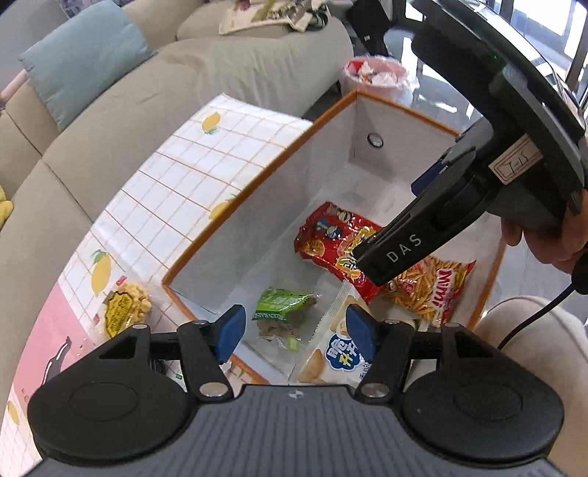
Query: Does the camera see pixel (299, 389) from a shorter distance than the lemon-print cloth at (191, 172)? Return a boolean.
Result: True
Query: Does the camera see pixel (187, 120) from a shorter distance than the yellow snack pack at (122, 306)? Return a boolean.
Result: False
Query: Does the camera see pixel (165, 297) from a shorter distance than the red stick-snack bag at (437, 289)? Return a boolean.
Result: False
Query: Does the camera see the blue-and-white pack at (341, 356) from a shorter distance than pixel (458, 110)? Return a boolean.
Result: True
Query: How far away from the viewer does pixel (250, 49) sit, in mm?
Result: 630 mm or so.
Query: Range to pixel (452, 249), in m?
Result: 0.298 m.
